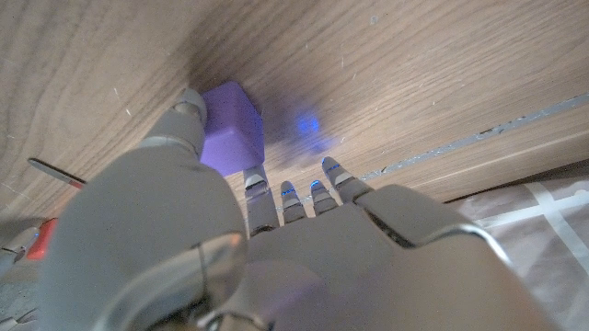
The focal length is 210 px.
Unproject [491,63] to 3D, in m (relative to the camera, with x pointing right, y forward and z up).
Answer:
(0.149, 0.153, 0.072)

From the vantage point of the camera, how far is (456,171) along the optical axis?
308 mm

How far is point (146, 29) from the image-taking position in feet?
0.351

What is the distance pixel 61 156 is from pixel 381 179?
0.350 m

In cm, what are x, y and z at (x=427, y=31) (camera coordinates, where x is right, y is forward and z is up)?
(8.4, 12.6, 7.8)

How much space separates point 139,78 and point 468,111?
0.271m

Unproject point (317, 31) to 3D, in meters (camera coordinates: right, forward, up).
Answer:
(0.016, 0.119, 0.073)

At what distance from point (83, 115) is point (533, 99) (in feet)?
1.235

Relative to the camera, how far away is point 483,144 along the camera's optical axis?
0.823 ft

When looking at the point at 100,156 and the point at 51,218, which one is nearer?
the point at 100,156

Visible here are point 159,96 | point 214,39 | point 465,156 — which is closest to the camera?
point 214,39

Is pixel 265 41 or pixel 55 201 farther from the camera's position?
pixel 55 201

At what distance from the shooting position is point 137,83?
0.130 metres

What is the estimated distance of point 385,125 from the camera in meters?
0.197

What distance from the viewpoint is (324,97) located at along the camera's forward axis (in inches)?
6.29

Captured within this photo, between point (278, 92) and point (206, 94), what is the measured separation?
4.9cm

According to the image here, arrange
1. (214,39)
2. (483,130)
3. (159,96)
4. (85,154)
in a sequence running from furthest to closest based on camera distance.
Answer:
(483,130), (85,154), (159,96), (214,39)

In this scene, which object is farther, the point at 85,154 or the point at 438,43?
the point at 85,154

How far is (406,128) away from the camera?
20.4cm

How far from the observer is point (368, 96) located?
164mm

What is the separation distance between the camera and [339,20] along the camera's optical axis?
115mm

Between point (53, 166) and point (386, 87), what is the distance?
0.294 m

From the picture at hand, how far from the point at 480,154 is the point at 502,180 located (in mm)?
160
